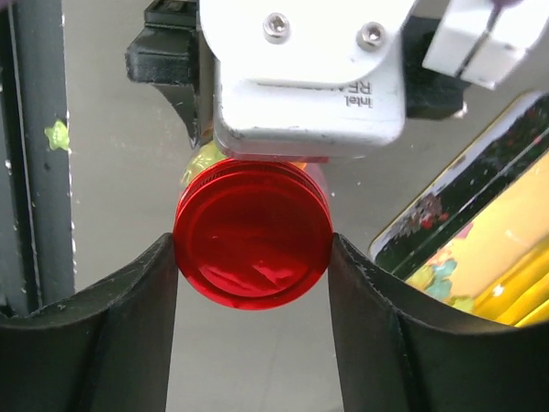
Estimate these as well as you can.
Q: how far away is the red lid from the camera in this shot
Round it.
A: 14 cm
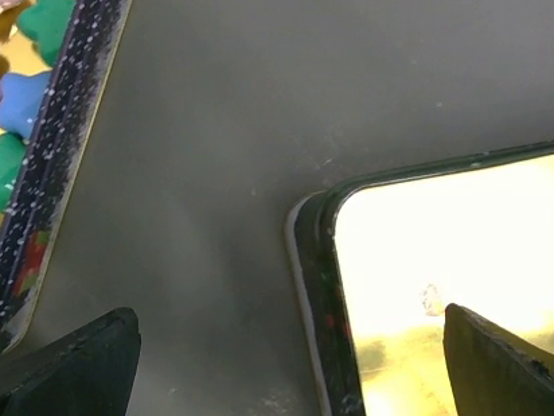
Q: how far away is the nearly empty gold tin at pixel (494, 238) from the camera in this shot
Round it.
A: 21 cm
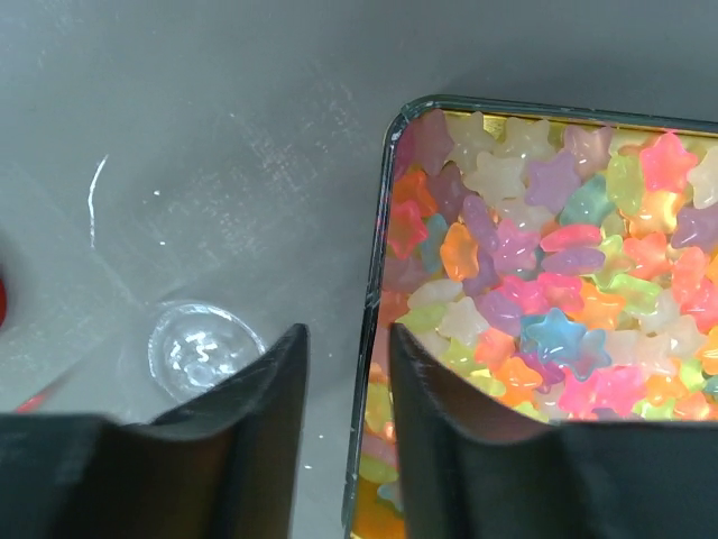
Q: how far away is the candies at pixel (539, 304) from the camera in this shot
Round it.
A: 17 cm
